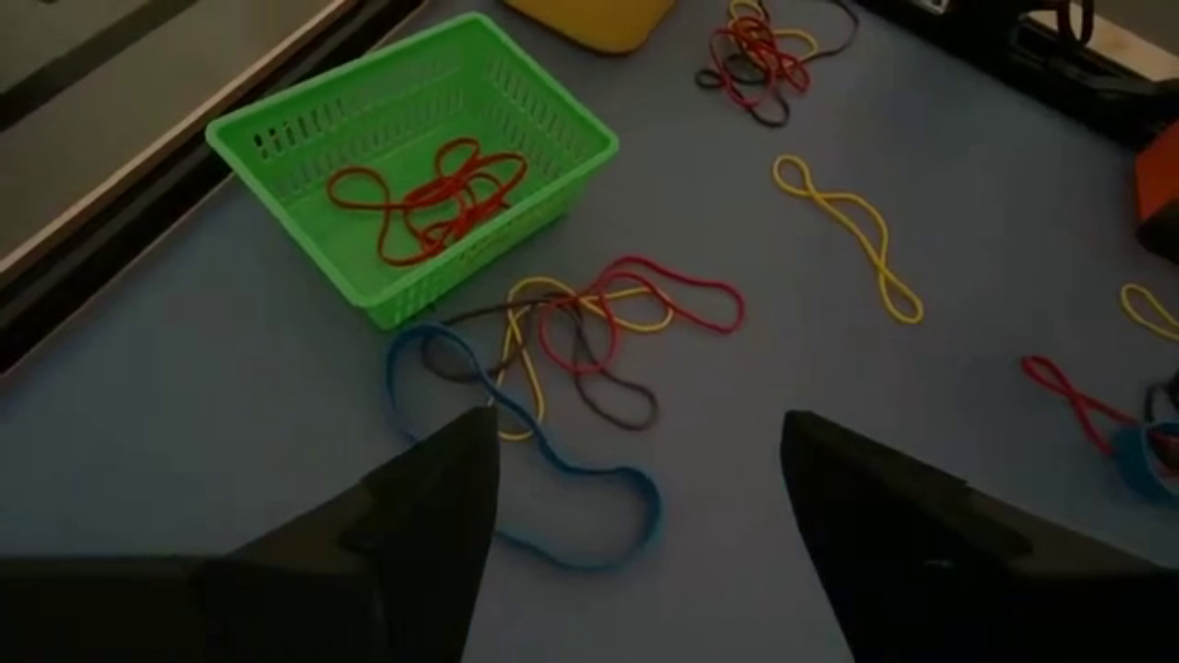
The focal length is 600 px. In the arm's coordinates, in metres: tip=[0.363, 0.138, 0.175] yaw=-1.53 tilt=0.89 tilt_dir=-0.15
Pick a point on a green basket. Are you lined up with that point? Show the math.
Green basket: at (448, 85)
Going straight down, the gripper lands at: (529, 576)
Gap right in the picture ≈ -0.063 m
Gap up in the picture ≈ 0.246 m
Picture right, in the arm's axes = (cos(yaw), sin(yaw)) = (cos(-1.53), sin(-1.53)) = (0.041, -0.999)
Picture up, in the arm's axes = (-sin(yaw), cos(yaw)) = (0.999, 0.041)
Move = gap right · picture right + gap up · picture up = -0.063 · (0.041, -0.999) + 0.246 · (0.999, 0.041) = (0.243, 0.073) m
Goal = tip + move = (0.363, 0.138) + (0.243, 0.073) = (0.606, 0.211) m
Length of the move = √(0.243² + 0.073²) = 0.254 m
Lined up (within 0.02 m)? 0.254 ≥ 0.02, so no
